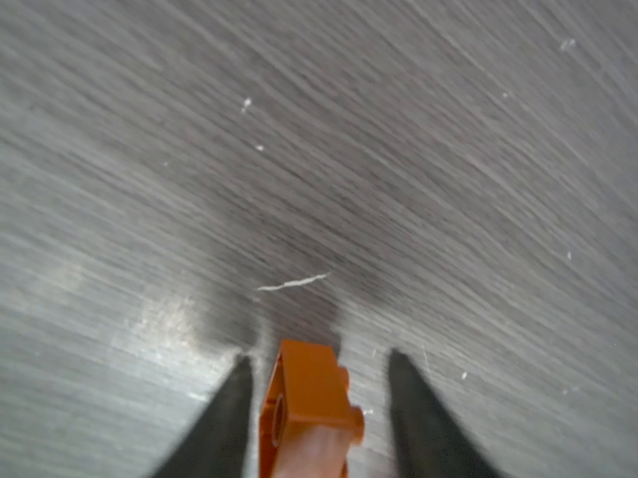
the orange plastic brick lateral displacement from the fingertips: Left 1 mm
sensor-to-orange plastic brick distance: 76 mm
